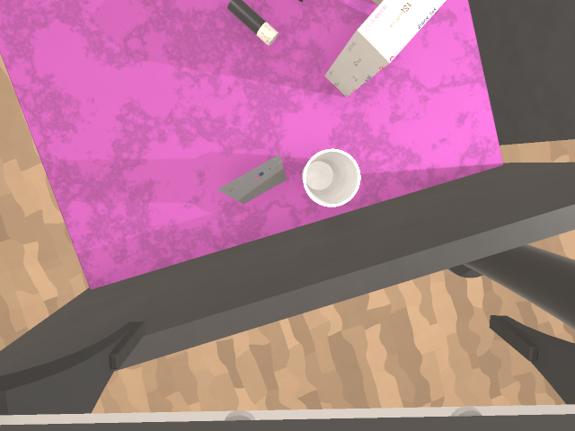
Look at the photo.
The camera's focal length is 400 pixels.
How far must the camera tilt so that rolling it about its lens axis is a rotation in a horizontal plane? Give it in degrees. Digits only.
8

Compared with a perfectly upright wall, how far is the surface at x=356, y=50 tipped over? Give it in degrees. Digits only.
0

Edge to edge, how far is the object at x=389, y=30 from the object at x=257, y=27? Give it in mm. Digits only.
81

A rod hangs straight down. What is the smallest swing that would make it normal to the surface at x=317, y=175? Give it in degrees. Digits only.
0

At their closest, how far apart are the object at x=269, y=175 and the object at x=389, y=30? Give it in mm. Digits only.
128

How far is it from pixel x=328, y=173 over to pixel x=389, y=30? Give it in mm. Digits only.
230

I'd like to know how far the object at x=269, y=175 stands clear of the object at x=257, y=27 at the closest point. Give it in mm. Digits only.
146

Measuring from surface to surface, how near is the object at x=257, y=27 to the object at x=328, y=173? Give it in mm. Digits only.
160

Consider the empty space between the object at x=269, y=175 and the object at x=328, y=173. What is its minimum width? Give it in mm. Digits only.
22

